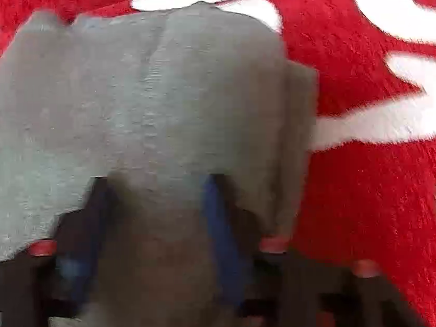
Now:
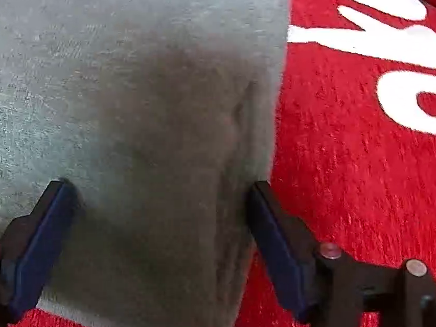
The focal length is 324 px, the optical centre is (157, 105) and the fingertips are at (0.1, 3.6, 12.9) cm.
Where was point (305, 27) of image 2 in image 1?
[340, 116]
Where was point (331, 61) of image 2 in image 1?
[378, 167]
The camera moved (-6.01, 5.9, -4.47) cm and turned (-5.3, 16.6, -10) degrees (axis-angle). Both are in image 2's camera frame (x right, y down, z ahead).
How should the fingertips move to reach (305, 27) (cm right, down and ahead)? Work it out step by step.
Same point in image 1: (340, 116)
Lens distortion: too large to triangulate
Depth ≈ 21.5 cm
Right of the camera ≈ 10.9 cm
Down from the camera ≈ -5.7 cm
Offset = (right, down, depth) − fingertips = (10.9, -5.7, 21.5) − (0.1, 3.6, 12.9) = (10.8, -9.3, 8.6) cm
Would the fingertips close on that exact spot? no
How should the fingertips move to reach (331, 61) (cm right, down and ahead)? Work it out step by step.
Same point in image 1: (378, 167)
Lens distortion: too large to triangulate
Depth ≈ 19.6 cm
Right of the camera ≈ 11.8 cm
Down from the camera ≈ -2.9 cm
Offset = (right, down, depth) − fingertips = (11.8, -2.9, 19.6) − (0.1, 3.6, 12.9) = (11.7, -6.5, 6.7) cm
Would the fingertips close on that exact spot? no
